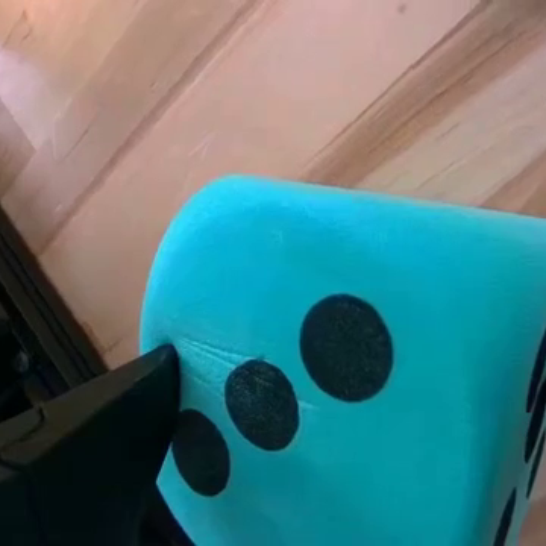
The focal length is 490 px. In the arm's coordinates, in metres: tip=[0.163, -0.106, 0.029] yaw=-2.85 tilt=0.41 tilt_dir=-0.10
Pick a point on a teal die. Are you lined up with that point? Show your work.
Teal die: pixel (360, 378)
Where the gripper would land: (365, 363)
Gap right in the image ≈ 0.008 m
Gap up in the image ≈ 0.009 m (measured in the arm's xy plane; from this camera angle, the point appears below the landing spot)
Image right, in the arm's axes = (cos(yaw), sin(yaw)) = (cos(-2.85), sin(-2.85)) = (-0.958, -0.287)
Image up, in the arm's axes = (-sin(yaw), cos(yaw)) = (0.287, -0.958)
Move = gap right * image right + gap up * image up = 0.008 * (-0.958, -0.287) + 0.009 * (0.287, -0.958) = (-0.005, -0.011) m
Goal = tip + move = (0.163, -0.106) + (-0.005, -0.011) = (0.158, -0.117) m
Distance to move = sqrt((-0.005)^2 + (-0.011)^2) = 0.012 m
Lined up (within 0.02 m)? 0.012 < 0.02, so yes
